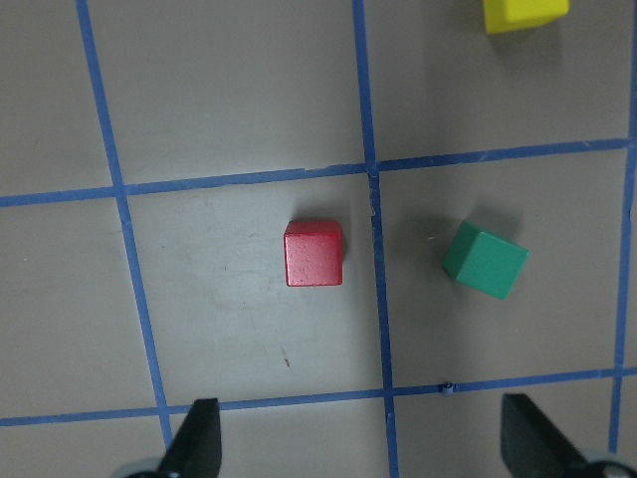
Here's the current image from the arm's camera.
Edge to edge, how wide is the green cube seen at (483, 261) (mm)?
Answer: 63 millimeters.
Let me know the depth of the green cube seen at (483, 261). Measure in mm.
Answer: 395 millimeters.
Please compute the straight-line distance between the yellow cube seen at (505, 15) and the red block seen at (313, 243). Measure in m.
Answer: 0.232 meters.
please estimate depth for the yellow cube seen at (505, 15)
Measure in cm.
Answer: 35.7 centimeters.
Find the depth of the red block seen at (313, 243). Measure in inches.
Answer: 15.4 inches.
